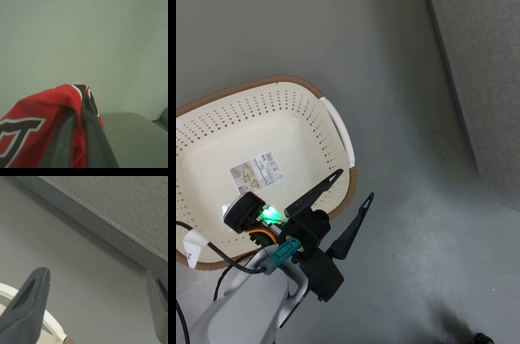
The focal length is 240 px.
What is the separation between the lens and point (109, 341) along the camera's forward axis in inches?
16.18

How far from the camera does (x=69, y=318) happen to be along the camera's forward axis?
42.3cm

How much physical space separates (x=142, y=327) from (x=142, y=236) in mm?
170

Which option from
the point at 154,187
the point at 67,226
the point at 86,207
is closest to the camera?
the point at 154,187

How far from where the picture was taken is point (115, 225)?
416 millimetres

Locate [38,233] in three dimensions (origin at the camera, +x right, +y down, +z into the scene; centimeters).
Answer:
(-9.7, -5.7, 53.0)

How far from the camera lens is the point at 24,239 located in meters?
0.511

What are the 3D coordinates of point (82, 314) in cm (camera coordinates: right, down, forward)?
(-0.1, 9.8, 43.3)

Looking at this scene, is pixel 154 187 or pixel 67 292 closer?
pixel 154 187

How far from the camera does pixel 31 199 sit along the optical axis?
23.17 inches

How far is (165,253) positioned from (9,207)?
36.4 centimetres

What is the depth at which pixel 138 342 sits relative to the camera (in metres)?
0.420

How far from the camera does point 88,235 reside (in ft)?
1.810

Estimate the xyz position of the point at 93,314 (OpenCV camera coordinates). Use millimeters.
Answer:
(19, 99, 437)

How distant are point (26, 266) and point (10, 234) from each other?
0.282 ft

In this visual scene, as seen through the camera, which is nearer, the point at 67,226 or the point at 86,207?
the point at 86,207

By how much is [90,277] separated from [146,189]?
211mm

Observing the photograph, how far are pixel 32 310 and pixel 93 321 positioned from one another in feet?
1.158

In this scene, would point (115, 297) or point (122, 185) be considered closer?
point (122, 185)

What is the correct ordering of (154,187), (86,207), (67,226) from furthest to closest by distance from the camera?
(67,226)
(86,207)
(154,187)

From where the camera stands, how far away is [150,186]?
339mm

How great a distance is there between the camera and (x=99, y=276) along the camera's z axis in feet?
1.615

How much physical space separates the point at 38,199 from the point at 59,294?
0.260 meters
